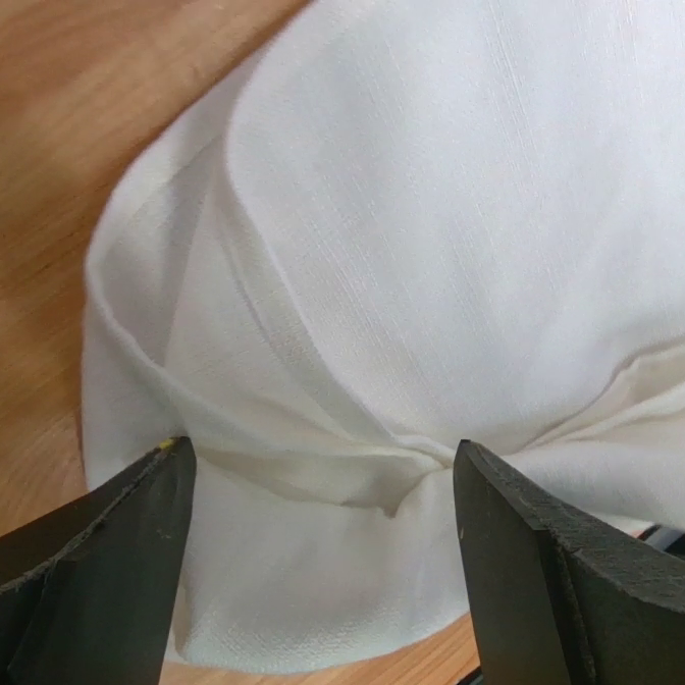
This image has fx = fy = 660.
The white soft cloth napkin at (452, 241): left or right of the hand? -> Right, I think.
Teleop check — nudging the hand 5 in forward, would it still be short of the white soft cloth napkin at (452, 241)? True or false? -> false
